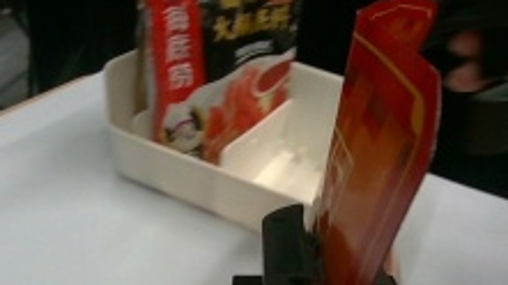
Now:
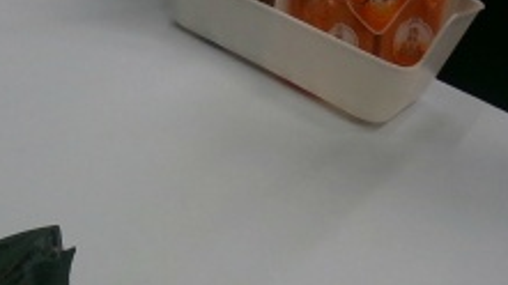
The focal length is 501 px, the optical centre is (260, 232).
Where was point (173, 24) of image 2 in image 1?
[121, 175]
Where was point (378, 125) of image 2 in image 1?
hidden
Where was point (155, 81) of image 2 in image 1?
[111, 269]
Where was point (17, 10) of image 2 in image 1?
out of view
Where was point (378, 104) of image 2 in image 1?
hidden
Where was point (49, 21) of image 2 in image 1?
out of view
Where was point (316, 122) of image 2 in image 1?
hidden
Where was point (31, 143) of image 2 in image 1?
out of view
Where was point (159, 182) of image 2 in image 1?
out of view
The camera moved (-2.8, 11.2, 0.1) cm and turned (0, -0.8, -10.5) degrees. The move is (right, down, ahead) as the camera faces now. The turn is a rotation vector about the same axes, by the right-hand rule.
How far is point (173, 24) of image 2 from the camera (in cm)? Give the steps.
Match in image 1: (121, 175)
Lens distortion: small
Corrected for the turn = (121, 175) rotated by (0, 0.8, 10.5) degrees = (141, 152)
Shift in y = 152 − 24 = 128 px
Pixels from centre = 152 − 232 = -80 px
Depth = (focal length × move down − pixels from centre × move ahead) ÷ shift = (501 × 11.2 − (-80) × 0.1) ÷ 128 = (5611.2 − (-8)) ÷ 128 = 5619.2 ÷ 128 = 43.9 cm
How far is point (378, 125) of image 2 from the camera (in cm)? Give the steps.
Match in image 1: hidden, so can't triangulate
Estimated depth ≈ 39.3 cm
